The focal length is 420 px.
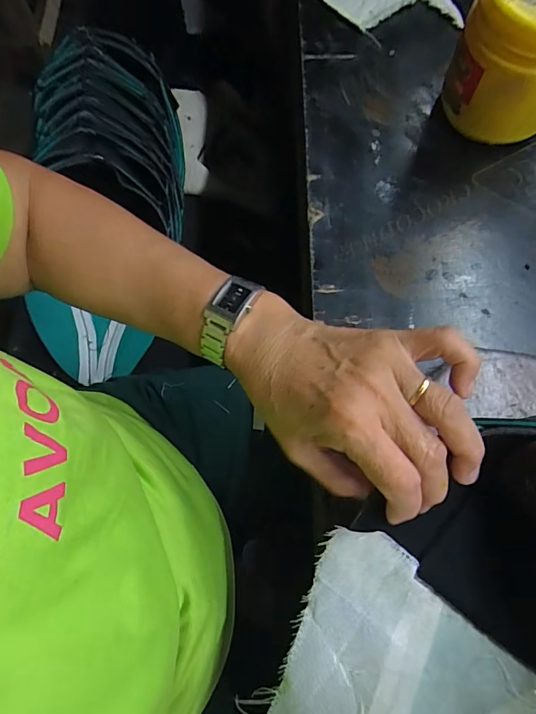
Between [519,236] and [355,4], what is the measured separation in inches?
10.86

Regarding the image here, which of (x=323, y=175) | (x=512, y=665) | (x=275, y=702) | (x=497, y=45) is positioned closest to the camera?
(x=512, y=665)

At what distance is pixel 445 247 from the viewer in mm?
344

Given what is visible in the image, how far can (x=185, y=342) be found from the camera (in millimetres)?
278

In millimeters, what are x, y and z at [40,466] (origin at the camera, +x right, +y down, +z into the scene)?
(-106, 52, 196)

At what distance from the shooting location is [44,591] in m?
0.183

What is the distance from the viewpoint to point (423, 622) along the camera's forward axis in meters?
0.231

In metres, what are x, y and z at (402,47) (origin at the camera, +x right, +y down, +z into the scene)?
(0.125, -0.282, 0.416)

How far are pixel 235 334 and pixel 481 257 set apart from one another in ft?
0.715

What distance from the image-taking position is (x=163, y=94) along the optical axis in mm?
627

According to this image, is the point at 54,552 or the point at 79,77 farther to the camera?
the point at 79,77

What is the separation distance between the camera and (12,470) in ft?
0.601

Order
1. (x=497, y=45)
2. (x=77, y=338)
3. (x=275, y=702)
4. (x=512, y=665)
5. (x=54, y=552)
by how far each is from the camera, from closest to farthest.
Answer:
(x=54, y=552)
(x=512, y=665)
(x=275, y=702)
(x=497, y=45)
(x=77, y=338)

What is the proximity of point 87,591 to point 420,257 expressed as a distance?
1.050 feet

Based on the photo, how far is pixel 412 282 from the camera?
33.6cm

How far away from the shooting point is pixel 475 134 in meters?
0.355

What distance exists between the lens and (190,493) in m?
0.344

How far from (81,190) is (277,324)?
171 millimetres

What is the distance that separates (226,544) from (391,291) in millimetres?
247

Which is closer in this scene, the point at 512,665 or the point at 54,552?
the point at 54,552

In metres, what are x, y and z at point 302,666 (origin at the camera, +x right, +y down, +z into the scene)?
(0.021, 0.183, 0.232)

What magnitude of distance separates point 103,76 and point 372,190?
0.414 m

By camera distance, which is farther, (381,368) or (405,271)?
(405,271)
